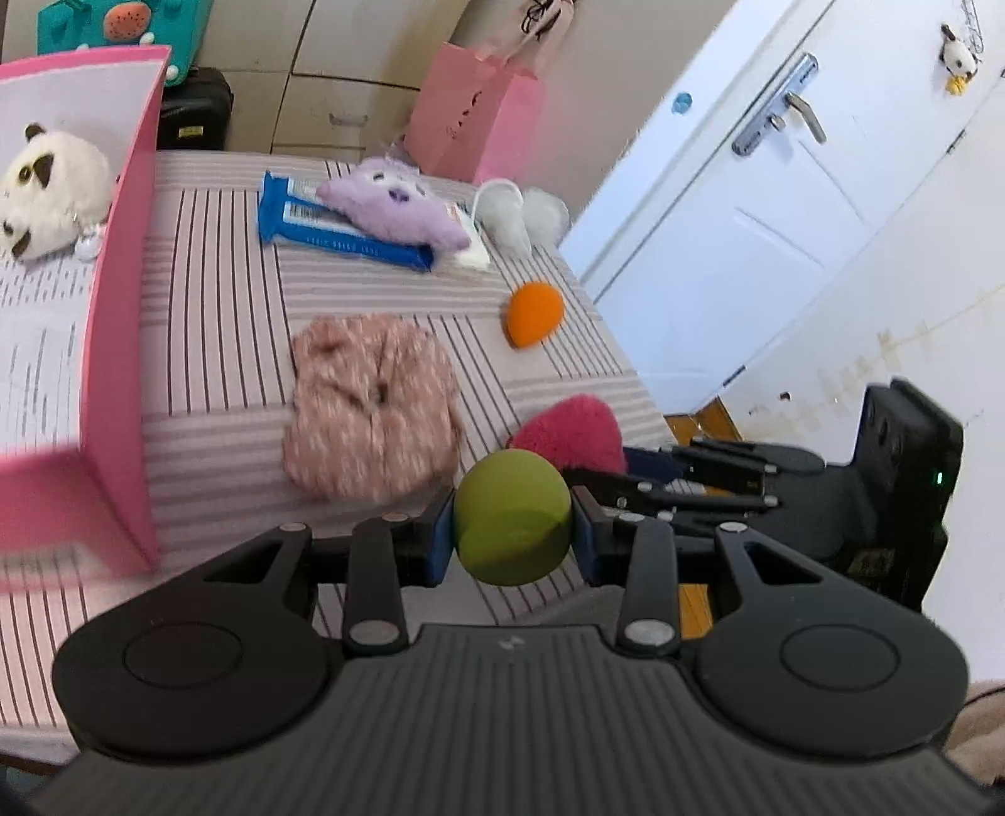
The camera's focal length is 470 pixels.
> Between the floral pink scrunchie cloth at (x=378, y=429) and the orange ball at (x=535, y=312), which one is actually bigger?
the floral pink scrunchie cloth
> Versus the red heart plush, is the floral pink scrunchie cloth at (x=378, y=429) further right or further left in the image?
left
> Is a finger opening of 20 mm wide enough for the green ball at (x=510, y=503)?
no
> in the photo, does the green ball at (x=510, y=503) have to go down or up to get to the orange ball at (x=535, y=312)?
up
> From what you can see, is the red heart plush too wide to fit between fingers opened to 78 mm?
no
